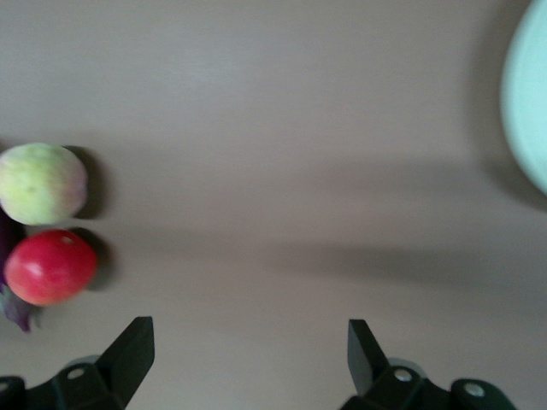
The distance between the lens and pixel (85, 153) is 35.3 centimeters.
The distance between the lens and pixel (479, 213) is 30.1 centimeters.
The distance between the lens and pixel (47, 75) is 33.7 centimeters.
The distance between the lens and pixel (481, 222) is 30.2 centimeters.
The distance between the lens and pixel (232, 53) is 30.1 centimeters.
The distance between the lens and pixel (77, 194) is 32.8 centimeters.
